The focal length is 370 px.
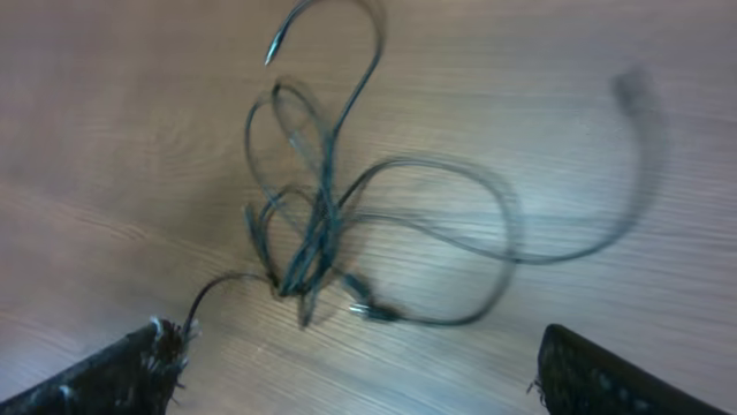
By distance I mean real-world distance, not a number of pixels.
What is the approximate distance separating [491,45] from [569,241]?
0.607ft

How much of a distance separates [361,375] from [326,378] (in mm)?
35

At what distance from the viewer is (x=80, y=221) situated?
1.630ft

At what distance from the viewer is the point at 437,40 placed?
355 mm

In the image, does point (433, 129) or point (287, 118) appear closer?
point (433, 129)

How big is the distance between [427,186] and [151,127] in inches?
14.34

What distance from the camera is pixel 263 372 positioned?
373mm

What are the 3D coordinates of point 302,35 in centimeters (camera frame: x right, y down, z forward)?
(-6.9, -18.8, 41.1)

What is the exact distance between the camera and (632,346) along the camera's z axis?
27.1 cm

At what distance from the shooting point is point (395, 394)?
0.325 m

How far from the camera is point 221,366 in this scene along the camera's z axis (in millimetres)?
390

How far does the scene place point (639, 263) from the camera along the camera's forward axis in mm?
276

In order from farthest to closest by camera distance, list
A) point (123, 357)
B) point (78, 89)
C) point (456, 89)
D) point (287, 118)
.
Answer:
point (78, 89), point (287, 118), point (456, 89), point (123, 357)

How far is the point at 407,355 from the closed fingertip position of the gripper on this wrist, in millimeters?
253

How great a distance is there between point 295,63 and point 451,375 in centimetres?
34.7

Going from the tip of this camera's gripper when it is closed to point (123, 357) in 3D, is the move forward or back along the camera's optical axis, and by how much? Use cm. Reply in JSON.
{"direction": "back", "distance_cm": 2.5}

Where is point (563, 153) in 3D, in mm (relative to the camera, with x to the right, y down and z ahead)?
(163, -42, 304)

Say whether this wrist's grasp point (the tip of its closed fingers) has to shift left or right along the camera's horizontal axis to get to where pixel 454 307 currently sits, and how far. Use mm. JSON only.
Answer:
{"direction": "right", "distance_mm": 76}

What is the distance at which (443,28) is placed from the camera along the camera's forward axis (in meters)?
0.355

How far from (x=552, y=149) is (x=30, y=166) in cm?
69.7

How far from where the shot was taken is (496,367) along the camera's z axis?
11.82 inches

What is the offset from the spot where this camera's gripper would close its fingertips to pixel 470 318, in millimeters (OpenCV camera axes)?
(88, 60, 217)

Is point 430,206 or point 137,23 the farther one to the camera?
point 137,23

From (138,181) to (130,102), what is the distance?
0.372 ft

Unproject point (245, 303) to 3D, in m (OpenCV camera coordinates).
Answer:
(-0.125, 0.103, 0.390)

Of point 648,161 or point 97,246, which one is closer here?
point 648,161

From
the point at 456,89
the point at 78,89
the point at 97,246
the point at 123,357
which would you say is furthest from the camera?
the point at 78,89
